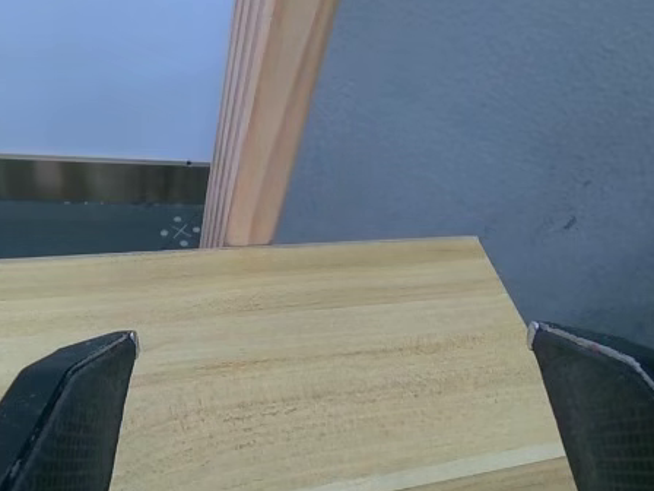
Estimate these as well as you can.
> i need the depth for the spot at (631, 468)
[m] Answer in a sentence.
Its depth is about 0.078 meters.
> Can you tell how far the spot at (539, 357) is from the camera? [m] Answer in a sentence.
It's about 0.106 meters away.
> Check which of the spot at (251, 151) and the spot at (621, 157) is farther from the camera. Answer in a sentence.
The spot at (621, 157), it's more distant.
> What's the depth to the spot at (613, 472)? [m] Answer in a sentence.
That's 0.082 meters.
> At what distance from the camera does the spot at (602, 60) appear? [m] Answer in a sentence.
I'd estimate 0.540 meters.
